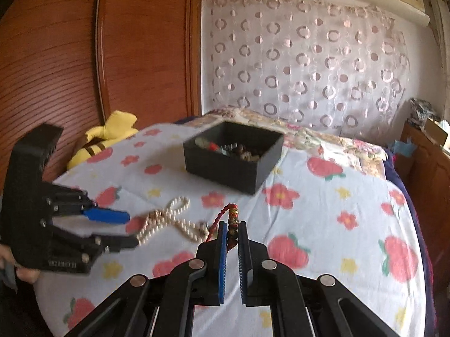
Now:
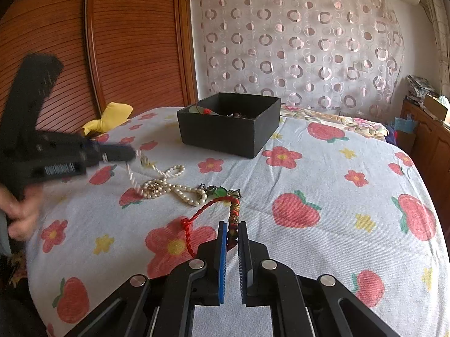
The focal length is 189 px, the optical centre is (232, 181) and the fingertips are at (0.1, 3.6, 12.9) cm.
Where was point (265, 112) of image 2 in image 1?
[268, 152]
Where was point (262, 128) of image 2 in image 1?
[263, 167]
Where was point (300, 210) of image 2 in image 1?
[292, 252]
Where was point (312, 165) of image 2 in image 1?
[307, 206]
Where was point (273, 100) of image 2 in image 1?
[276, 136]
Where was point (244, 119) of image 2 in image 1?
[248, 159]
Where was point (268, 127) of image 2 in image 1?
[269, 164]
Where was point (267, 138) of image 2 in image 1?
[268, 173]
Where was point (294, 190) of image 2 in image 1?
[288, 232]
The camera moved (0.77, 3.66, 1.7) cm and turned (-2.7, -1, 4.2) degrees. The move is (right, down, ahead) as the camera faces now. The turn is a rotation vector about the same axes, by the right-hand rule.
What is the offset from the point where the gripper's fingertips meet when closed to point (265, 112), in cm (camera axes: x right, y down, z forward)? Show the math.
In image 1: (268, 152)
Lens distortion: too large to triangulate
Depth: about 24.5 cm
Right of the camera: about 4.6 cm
Down from the camera: about -9.5 cm
From the fingertips = (right, down, depth) - fingertips = (4.6, -9.5, 24.5) - (0.1, 3.6, 12.9) = (4.5, -13.1, 11.6) cm
Between the fingers? no
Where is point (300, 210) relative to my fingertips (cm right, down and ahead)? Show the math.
In image 1: (292, 252)
Lens distortion: too large to triangulate
Depth: about 17.7 cm
Right of the camera: about 6.8 cm
Down from the camera: about 2.9 cm
From the fingertips = (right, down, depth) - fingertips = (6.8, 2.9, 17.7) - (0.1, 3.6, 12.9) = (6.7, -0.7, 4.8) cm
Between the fingers? no
